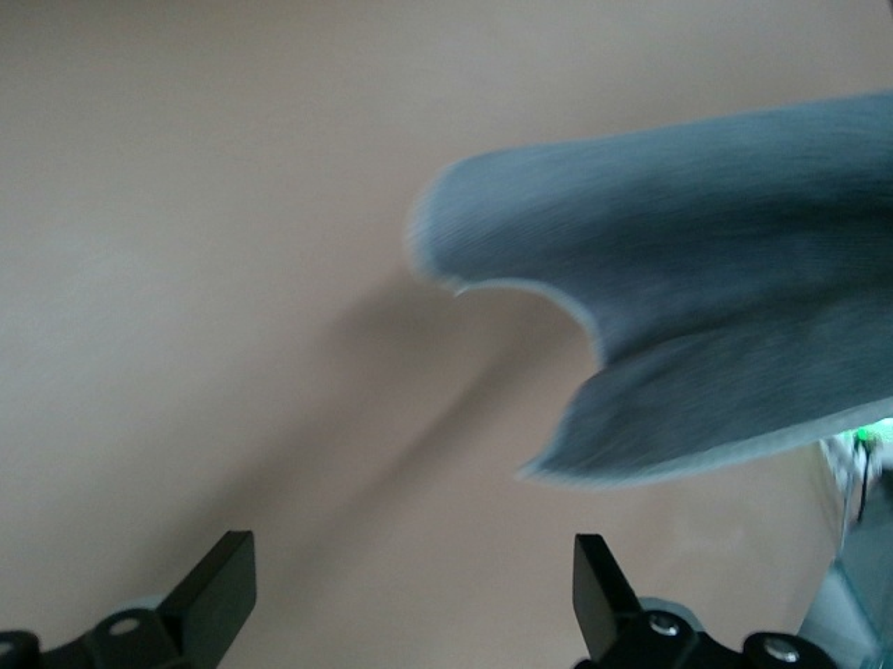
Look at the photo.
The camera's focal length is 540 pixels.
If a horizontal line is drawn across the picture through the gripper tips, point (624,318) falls above it.
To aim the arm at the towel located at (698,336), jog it 12.9 centimeters to the right and 5.6 centimeters up.
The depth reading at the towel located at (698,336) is 25.9 centimeters.
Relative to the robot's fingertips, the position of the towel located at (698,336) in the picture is higher.
